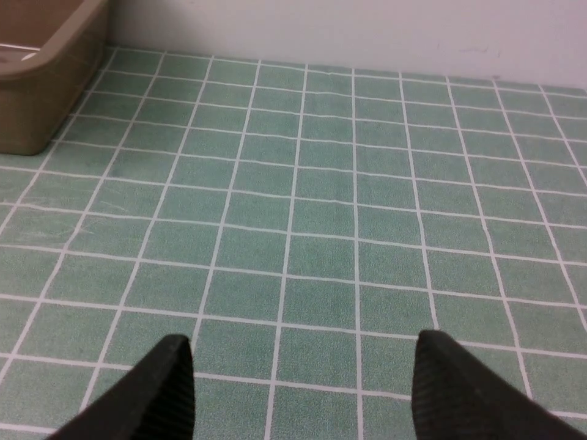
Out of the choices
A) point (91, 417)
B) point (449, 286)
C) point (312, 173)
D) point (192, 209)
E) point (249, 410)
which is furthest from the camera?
point (312, 173)

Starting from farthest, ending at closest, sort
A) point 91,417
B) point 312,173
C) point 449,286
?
point 312,173 → point 449,286 → point 91,417

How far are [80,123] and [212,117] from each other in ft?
0.358

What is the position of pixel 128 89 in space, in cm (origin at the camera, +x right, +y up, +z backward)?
(-15.0, 11.9, -50.7)

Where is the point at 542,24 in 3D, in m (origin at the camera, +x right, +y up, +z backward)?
(0.232, 0.183, -0.527)

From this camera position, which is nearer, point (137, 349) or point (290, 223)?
point (137, 349)

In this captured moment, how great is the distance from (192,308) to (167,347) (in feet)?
0.746

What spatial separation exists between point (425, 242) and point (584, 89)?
305 millimetres

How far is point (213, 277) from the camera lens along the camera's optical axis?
349mm

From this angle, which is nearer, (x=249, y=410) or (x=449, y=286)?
(x=249, y=410)

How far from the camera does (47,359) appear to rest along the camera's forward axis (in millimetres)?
297

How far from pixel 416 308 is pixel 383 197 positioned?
106mm

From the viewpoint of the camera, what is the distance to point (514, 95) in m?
0.548

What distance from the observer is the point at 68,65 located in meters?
0.428

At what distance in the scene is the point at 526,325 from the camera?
0.340m

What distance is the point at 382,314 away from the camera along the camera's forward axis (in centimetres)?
33.7

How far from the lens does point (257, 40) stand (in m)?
0.557

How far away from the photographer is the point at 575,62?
0.550 meters

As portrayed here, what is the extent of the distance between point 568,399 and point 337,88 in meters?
0.340

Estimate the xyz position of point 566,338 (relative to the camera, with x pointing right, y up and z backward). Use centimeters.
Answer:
(16.4, -7.2, -33.6)

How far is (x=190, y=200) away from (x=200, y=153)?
5.8cm

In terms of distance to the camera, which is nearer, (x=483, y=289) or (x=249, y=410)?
(x=249, y=410)

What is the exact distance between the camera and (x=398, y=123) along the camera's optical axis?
1.630 feet
